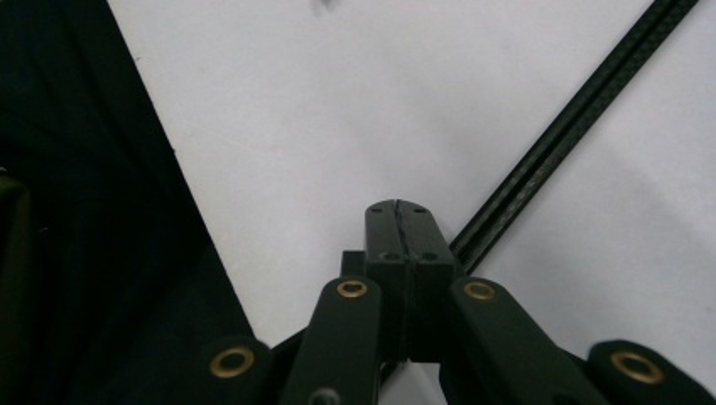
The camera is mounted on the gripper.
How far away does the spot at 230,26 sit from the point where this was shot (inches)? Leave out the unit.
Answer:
6
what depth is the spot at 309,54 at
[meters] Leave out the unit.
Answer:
0.14
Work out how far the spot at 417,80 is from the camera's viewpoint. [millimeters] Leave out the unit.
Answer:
133
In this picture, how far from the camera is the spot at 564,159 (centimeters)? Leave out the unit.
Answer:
12
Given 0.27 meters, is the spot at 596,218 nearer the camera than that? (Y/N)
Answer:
Y
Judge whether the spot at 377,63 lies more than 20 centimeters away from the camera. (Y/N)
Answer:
N
